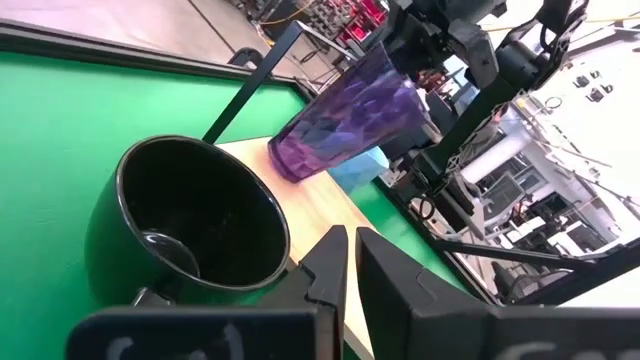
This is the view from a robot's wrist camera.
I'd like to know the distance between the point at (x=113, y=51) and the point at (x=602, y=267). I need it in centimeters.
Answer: Somewhere around 85.6 cm.
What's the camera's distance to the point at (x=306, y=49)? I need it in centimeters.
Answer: About 427.7 cm.
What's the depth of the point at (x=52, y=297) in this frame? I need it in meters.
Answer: Depth: 0.177 m.
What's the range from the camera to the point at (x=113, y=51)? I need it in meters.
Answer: That's 0.339 m.
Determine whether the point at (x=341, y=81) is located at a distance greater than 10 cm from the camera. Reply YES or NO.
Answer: YES.
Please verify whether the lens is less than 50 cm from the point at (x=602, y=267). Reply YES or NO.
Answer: NO.
